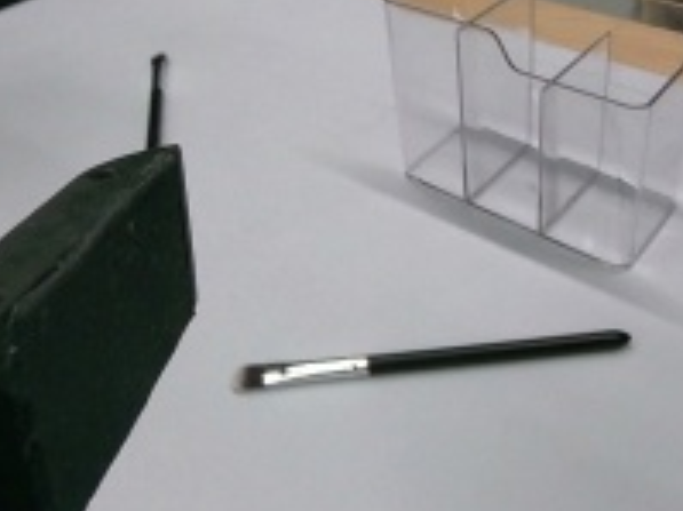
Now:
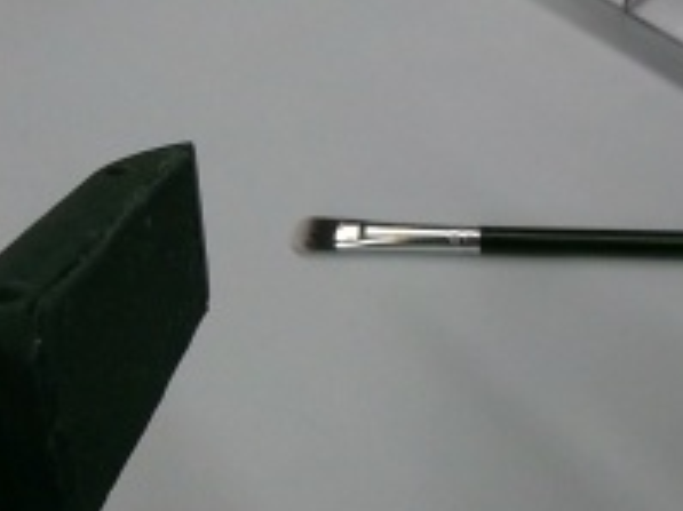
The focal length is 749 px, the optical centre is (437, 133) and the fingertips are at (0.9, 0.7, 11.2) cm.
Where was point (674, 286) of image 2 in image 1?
[512, 380]
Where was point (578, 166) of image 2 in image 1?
[438, 309]
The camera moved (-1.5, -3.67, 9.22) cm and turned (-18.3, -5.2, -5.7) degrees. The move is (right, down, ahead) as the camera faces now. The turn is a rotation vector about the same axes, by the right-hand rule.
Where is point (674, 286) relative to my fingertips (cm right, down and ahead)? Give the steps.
In image 1: (512, 380)
Lens distortion: small
With the camera's turn undone = (512, 380) rotated by (18.3, 5.2, 5.7) degrees = (564, 143)
Disparity in y = 143 - 286 = -143 px
Pixels from centre = 143 - 133 = 10 px
Depth = (focal length × move down - pixels from centre × move ahead) / disparity = (749 × (-3.67) - 10 × 9.22) / (-143) = (-2748.83 - 92.2) / (-143) = -2841.03 / (-143) = 19.9 cm
Right of the camera = (x - centre x) × depth / focal length = (674 - 437) × 19.9 / 749 = 6.3 cm
Down from the camera = (y - centre y) × depth / focal length = (286 - 133) × 19.9 / 749 = 4.1 cm
From the fingertips = (right, down, depth) - fingertips = (6.3, 4.1, 19.9) - (0.9, 0.7, 11.2) = (5.4, 3.4, 8.7) cm
Would the fingertips close on that exact spot? no
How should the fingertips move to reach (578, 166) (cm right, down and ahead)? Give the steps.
In image 1: (438, 309)
Lens distortion: small
With the camera's turn undone = (438, 309) rotated by (18.3, 5.2, 5.7) degrees = (500, 70)
Disparity in y = 70 - 166 = -96 px
Pixels from centre = 70 - 133 = -63 px
Depth = (focal length × move down - pixels from centre × move ahead) / disparity = (749 × (-3.67) - (-63) × 9.22) / (-96) = (-2748.83 - (-580.86)) / (-96) = -2167.97 / (-96) = 22.6 cm
Right of the camera = (x - centre x) × depth / focal length = (578 - 437) × 22.6 / 749 = 4.3 cm
Down from the camera = (y - centre y) × depth / focal length = (166 - 133) × 22.6 / 749 = 1.0 cm
From the fingertips = (right, down, depth) - fingertips = (4.3, 1.0, 22.6) - (0.9, 0.7, 11.2) = (3.4, 0.3, 11.4) cm
Would the fingertips close on that exact spot? no
